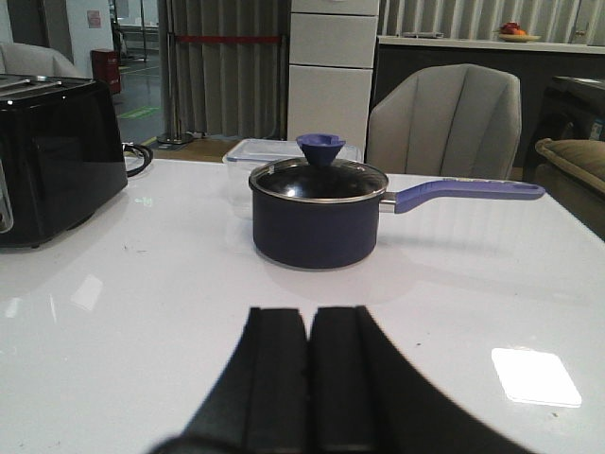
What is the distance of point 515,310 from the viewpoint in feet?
1.60

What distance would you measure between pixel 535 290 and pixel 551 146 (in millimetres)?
1354

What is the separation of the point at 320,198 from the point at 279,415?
0.44 meters

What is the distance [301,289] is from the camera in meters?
0.51

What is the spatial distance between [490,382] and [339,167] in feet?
0.98

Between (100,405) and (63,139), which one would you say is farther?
(63,139)

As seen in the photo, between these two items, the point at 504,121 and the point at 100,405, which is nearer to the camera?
the point at 100,405

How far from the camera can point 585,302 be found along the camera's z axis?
50.9cm

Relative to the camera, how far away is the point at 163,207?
2.334 ft

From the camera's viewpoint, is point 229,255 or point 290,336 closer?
point 290,336

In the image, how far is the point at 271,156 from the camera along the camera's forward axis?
699mm

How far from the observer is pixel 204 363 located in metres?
0.39

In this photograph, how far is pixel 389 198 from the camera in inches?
22.56

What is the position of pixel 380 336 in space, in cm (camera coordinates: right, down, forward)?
(1.8, 2.7, 10.3)

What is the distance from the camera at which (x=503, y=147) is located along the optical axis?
54.26 inches

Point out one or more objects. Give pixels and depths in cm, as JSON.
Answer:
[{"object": "blue handle", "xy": [463, 189], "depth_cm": 54.5}]

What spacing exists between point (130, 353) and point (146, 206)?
1.152 ft

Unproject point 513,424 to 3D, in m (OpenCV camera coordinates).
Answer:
(0.158, 0.153, 0.346)
